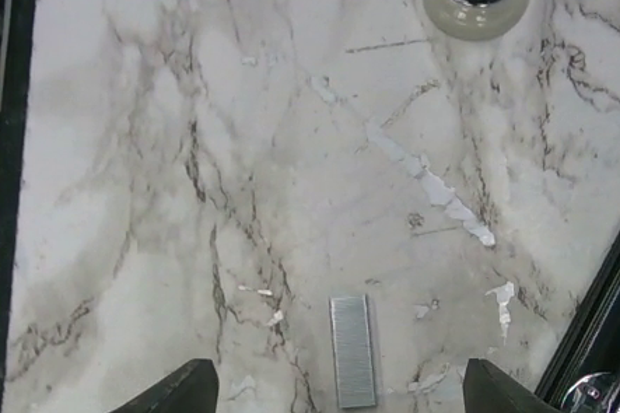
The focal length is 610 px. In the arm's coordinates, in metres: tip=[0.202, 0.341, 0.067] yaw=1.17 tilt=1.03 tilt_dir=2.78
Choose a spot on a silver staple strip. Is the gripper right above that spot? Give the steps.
Silver staple strip: pixel (349, 307)
Where the gripper would land: (360, 377)
Error right in the image ≈ -0.003 m
Error up in the image ≈ 0.024 m
Image right, in the arm's axes = (cos(yaw), sin(yaw)) = (cos(1.17), sin(1.17)) = (0.390, 0.921)
Image up, in the arm's axes = (-sin(yaw), cos(yaw)) = (-0.921, 0.390)
Move = error right * image right + error up * image up = -0.003 * (0.390, 0.921) + 0.024 * (-0.921, 0.390) = (-0.023, 0.007) m
Target = tip + move = (0.202, 0.341) + (-0.023, 0.007) = (0.179, 0.348) m
Distance to move = sqrt((-0.023)^2 + 0.007^2) = 0.024 m
Lined up (within 0.02 m)? 0.024 >= 0.02, so no
